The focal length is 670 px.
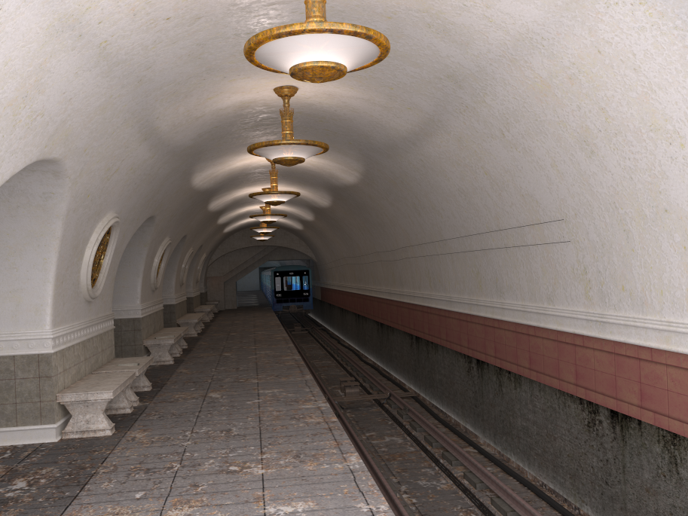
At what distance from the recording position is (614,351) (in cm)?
633

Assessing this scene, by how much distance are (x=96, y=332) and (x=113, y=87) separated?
4663 mm

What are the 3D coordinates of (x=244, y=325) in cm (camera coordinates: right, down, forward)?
(-342, 231, 2296)

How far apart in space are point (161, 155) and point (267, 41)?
5.25m

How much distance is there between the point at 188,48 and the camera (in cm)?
605

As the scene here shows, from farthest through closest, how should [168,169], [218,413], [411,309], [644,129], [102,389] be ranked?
[411,309], [168,169], [218,413], [102,389], [644,129]

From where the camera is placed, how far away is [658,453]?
19.2ft

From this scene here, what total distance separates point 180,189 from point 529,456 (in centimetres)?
756

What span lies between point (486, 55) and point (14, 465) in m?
5.82

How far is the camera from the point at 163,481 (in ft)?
18.7

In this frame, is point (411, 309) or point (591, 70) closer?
point (591, 70)

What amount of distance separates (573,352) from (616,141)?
2.63 m

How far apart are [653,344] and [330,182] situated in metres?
10.1

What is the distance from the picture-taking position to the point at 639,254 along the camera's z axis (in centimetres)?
574

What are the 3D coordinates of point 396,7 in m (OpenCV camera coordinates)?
(0.44, -2.09, 5.60)

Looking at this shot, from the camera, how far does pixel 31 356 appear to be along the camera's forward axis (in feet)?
24.0

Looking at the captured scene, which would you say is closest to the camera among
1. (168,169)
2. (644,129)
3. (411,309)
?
(644,129)

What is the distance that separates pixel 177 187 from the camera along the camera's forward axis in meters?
11.9

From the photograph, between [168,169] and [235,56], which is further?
[168,169]

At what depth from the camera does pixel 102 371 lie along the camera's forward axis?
909cm

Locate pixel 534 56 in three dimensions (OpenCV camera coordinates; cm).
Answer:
(153, -162, 539)

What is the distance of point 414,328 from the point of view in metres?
14.2

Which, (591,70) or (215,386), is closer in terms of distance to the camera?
(591,70)
